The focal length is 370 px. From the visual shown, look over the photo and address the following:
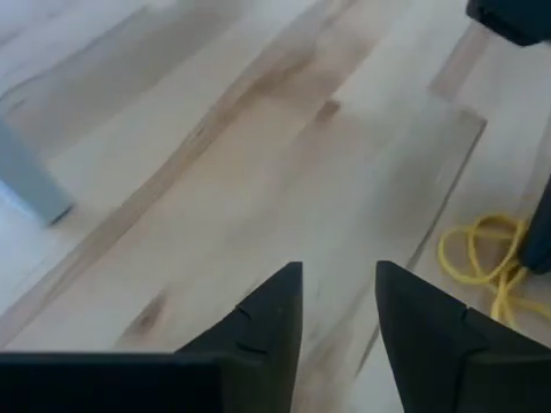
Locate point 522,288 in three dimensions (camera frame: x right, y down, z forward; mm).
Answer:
(114, 38, 161)

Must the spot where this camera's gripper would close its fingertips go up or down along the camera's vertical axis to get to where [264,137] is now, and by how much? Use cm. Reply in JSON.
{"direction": "up", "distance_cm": 5.8}

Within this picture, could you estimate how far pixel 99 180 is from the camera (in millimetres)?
187

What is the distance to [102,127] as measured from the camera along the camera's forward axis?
20.4 cm

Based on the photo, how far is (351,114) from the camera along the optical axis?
0.698 feet

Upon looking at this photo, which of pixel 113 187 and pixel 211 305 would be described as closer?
pixel 211 305

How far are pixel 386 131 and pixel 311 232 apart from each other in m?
0.078

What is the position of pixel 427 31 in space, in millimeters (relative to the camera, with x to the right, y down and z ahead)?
(108, -124, 254)

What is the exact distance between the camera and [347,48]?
0.242 m

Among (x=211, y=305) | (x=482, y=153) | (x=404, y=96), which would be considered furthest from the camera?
(x=404, y=96)

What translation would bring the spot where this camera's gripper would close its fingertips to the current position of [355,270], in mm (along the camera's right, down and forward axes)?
(16, 9, 57)

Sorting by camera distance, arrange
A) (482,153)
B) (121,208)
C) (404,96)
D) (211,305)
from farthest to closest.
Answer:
1. (404,96)
2. (482,153)
3. (121,208)
4. (211,305)

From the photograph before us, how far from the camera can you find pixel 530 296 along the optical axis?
0.521 feet

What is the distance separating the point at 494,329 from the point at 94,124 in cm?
20.6

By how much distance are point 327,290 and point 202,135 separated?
10.5cm

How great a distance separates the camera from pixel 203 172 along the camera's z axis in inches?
7.51

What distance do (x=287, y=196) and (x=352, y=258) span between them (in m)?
0.044

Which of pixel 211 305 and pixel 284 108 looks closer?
pixel 211 305

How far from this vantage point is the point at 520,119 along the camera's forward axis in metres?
0.214

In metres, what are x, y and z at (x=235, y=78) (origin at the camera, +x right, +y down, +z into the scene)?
(-0.023, -0.076, 0.225)

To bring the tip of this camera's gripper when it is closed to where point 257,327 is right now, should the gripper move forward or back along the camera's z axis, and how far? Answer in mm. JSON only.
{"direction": "back", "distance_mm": 41}

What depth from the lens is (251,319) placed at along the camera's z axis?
0.070 metres

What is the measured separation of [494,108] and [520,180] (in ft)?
0.176

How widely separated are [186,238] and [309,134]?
0.086 metres

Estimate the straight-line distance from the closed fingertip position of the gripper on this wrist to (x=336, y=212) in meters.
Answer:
0.075

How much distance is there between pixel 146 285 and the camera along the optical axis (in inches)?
6.36

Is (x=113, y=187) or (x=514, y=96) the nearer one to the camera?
(x=113, y=187)
